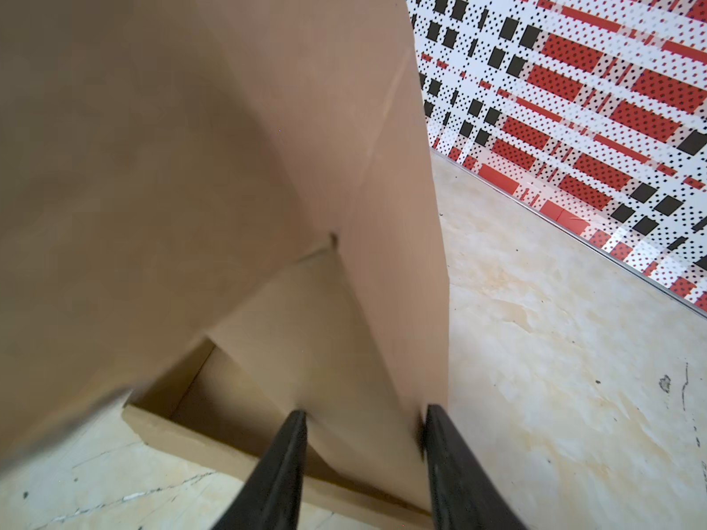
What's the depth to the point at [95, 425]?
17.5 centimetres
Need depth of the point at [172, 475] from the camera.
16.7 centimetres
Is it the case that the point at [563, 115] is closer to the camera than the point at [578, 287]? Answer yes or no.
no
